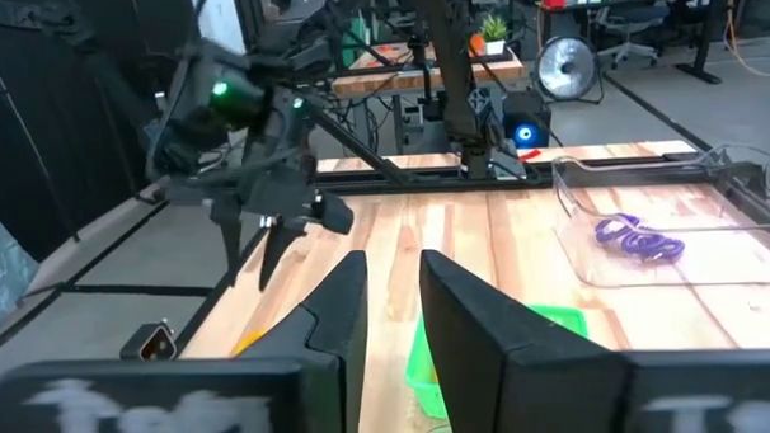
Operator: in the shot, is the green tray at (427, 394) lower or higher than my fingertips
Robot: The green tray at (427, 394) is lower in the shot.
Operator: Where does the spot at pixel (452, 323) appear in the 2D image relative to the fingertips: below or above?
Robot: The spot at pixel (452, 323) appears below the fingertips in the 2D image.
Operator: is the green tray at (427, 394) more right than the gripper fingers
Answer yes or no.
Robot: Yes
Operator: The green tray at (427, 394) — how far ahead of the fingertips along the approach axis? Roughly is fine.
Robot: 17 cm in the pointing direction.
